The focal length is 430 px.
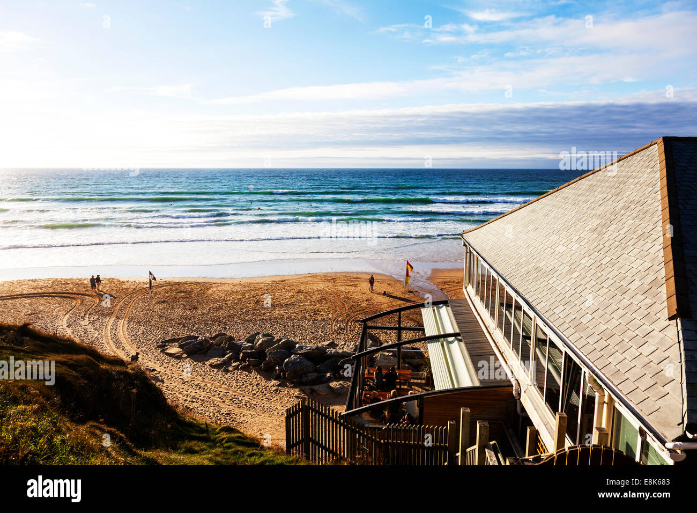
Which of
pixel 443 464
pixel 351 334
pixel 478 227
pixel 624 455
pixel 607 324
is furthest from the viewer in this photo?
pixel 351 334

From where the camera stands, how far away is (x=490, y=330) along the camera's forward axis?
34.6 feet

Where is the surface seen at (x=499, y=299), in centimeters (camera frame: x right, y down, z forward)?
(348, 99, 984)

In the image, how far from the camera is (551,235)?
28.6 feet

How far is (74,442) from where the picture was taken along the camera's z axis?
239 inches

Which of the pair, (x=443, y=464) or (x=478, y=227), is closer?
(x=443, y=464)

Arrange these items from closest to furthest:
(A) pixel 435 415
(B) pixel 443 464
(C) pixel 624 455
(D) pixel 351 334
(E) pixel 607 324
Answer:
(C) pixel 624 455 < (E) pixel 607 324 < (B) pixel 443 464 < (A) pixel 435 415 < (D) pixel 351 334

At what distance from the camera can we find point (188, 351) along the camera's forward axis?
16.3m

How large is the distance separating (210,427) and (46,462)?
18.0 ft

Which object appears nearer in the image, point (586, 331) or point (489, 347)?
point (586, 331)

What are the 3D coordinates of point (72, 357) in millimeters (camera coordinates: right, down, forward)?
(-6437, 2341, 9977)

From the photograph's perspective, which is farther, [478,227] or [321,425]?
[478,227]

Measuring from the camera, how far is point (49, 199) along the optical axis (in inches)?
2778

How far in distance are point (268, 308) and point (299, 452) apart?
13.2 meters

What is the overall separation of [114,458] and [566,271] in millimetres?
7607

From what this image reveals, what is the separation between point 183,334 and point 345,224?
32.7 meters

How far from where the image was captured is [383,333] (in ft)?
59.4

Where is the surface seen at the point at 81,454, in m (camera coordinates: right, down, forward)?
(-3.63, 2.68, 5.82)

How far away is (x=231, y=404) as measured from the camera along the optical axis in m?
12.8

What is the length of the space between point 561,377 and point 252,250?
3206 centimetres

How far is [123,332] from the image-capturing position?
18.8 meters

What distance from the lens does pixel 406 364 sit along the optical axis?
47.9 ft

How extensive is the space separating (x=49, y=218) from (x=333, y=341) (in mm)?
48922
